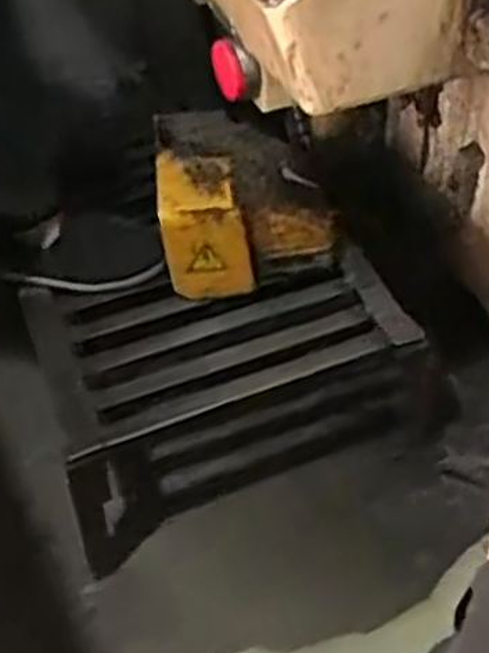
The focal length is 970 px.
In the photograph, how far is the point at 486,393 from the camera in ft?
4.632

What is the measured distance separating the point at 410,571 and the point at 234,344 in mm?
421

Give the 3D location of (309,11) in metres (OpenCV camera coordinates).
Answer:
(0.055, -0.269, 0.815)

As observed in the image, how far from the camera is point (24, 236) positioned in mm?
1288

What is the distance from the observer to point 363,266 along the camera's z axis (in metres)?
1.307

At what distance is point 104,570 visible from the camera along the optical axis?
1.324m

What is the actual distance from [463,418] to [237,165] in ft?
1.633

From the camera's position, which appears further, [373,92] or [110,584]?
[110,584]

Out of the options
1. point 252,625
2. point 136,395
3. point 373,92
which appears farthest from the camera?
point 252,625

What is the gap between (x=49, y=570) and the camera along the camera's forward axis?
1312mm

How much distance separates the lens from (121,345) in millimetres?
1254

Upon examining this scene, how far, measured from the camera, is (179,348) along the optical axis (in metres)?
1.252

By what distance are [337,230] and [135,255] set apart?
0.299 meters

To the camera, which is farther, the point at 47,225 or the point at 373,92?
the point at 47,225

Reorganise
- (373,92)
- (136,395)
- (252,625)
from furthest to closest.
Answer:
(252,625) > (136,395) > (373,92)

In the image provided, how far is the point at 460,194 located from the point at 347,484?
44.7 cm

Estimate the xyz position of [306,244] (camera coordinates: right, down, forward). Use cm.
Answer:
(8.3, -10.9, 129.1)

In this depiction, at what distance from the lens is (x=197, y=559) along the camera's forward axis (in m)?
1.362

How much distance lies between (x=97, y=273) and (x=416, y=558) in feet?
1.953

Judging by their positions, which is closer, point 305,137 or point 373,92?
point 373,92

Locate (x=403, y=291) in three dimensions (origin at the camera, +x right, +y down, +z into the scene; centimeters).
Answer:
(23.3, -5.0, 140.9)

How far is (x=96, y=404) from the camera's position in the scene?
121.5 centimetres

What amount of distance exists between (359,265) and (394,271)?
4.44 inches
